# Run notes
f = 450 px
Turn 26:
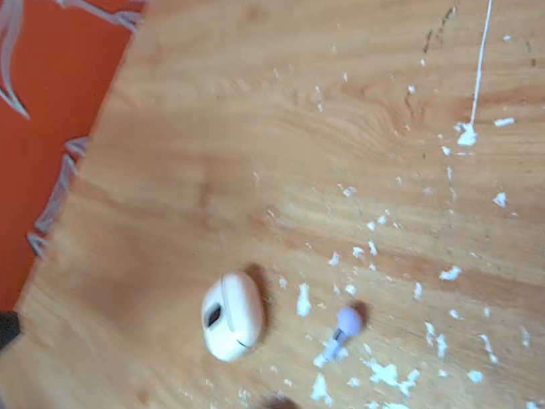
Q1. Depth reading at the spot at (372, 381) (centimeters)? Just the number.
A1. 23.8

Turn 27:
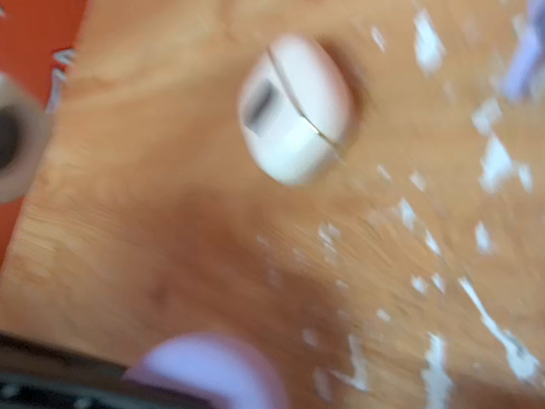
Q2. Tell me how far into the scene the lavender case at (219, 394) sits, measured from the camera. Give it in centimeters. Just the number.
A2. 11.6

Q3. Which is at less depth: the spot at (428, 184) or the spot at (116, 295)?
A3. spot at (428, 184)

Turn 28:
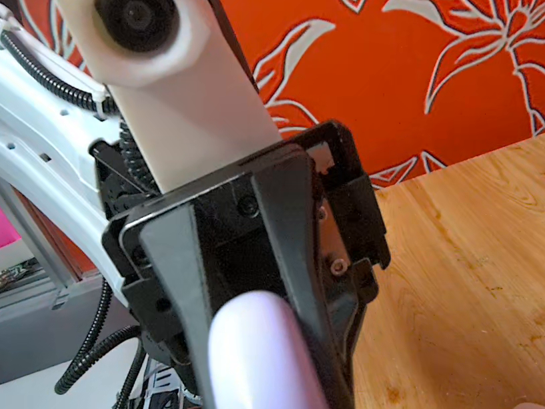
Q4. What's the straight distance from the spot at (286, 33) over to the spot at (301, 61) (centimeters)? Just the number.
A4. 4.1

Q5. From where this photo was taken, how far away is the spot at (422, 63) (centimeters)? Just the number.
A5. 67.9

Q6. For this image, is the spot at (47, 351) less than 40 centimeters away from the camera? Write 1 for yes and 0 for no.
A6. 0

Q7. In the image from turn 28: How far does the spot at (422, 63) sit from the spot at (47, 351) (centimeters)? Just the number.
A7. 64.9

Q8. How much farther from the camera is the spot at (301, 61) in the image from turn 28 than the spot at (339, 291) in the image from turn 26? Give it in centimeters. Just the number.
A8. 38.8

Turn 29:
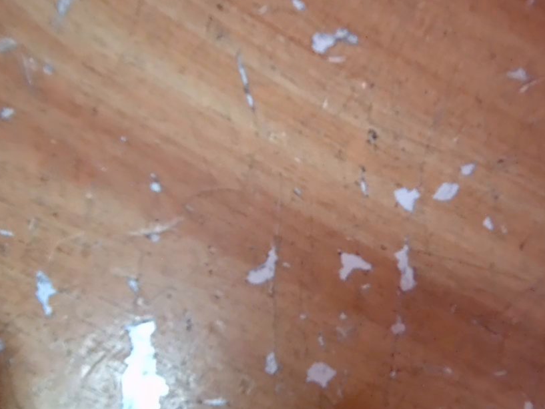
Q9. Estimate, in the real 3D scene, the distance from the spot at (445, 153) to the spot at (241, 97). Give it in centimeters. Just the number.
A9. 4.2

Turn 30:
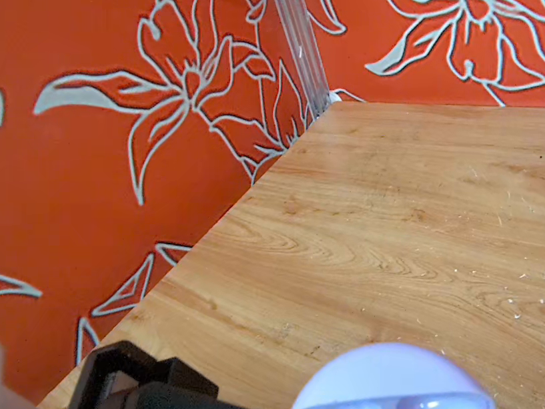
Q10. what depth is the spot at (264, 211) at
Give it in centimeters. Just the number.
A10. 66.1

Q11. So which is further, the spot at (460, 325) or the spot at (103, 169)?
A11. spot at (103, 169)

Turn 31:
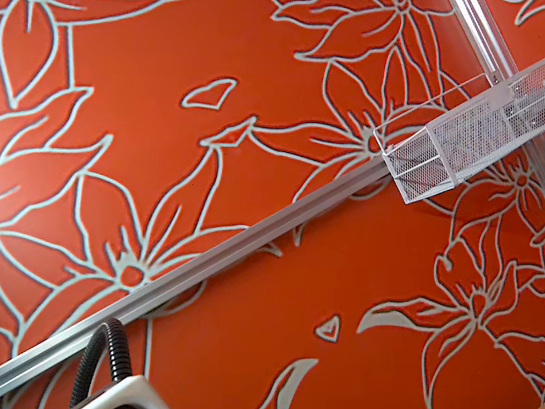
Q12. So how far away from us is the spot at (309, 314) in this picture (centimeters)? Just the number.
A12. 65.5

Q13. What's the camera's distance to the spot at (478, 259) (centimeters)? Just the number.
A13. 72.0

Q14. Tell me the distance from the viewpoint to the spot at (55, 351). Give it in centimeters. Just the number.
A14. 58.1

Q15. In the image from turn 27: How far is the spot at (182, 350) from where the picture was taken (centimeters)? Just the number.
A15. 12.4

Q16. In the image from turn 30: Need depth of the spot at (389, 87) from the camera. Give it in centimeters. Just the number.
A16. 78.9

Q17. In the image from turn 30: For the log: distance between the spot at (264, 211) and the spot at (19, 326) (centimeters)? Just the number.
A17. 32.5

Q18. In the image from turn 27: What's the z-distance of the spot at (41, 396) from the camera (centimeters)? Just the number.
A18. 11.0

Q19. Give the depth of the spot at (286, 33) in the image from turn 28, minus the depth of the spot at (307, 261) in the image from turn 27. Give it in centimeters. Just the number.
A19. 47.7

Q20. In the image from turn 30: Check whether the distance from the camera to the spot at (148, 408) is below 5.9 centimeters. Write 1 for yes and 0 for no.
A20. 0

